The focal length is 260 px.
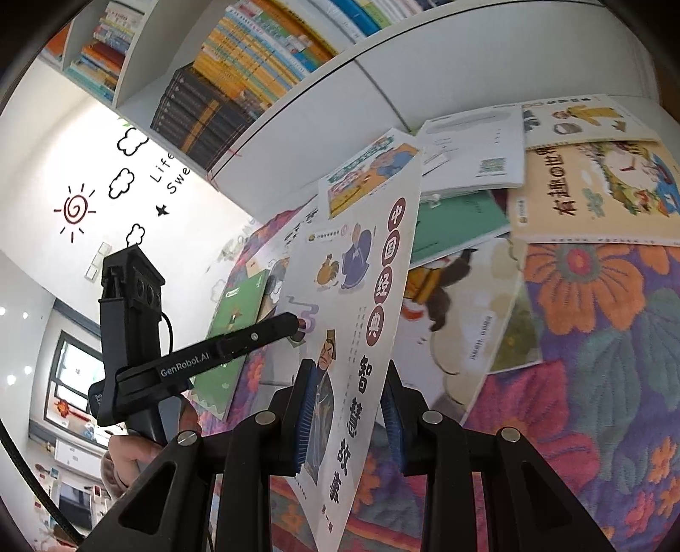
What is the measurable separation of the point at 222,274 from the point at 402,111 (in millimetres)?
552

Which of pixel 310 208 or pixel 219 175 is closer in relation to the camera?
pixel 310 208

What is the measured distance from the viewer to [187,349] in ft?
0.440

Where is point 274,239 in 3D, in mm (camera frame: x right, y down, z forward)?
(-122, -108, 444)

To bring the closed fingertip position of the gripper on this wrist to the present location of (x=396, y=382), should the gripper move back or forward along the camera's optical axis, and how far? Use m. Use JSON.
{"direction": "back", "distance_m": 0.032}

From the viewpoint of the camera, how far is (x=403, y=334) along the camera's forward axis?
0.196 metres

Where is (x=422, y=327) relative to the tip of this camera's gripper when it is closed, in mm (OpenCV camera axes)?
(58, -16, 59)

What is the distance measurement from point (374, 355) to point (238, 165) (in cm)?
58.5

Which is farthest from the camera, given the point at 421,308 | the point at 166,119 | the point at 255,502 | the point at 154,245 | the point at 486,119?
the point at 154,245

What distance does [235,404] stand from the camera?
0.300m

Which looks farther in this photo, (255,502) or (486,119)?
(486,119)

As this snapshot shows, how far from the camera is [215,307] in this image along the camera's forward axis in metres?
0.543

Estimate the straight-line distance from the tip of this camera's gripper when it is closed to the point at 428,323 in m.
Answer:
0.086

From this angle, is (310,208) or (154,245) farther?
(154,245)

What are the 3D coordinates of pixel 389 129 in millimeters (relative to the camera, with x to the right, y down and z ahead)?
(80, -298, 381)

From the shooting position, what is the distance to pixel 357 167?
1.168 ft

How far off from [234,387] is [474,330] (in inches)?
11.50

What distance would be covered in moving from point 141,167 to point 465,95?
1913mm

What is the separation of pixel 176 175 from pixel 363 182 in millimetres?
1812

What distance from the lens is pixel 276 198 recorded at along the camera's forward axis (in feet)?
1.989

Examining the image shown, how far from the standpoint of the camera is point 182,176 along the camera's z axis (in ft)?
4.786

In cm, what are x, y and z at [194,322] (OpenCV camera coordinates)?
(-38.2, 5.9, 59.6)

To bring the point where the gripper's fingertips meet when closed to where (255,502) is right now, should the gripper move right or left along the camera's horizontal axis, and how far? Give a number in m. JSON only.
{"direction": "left", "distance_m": 0.022}

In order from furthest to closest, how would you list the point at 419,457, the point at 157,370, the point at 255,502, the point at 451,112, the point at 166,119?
the point at 166,119 → the point at 451,112 → the point at 157,370 → the point at 419,457 → the point at 255,502

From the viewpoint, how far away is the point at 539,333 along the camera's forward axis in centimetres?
13.3

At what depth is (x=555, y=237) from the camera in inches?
5.68

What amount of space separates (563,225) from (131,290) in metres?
0.320
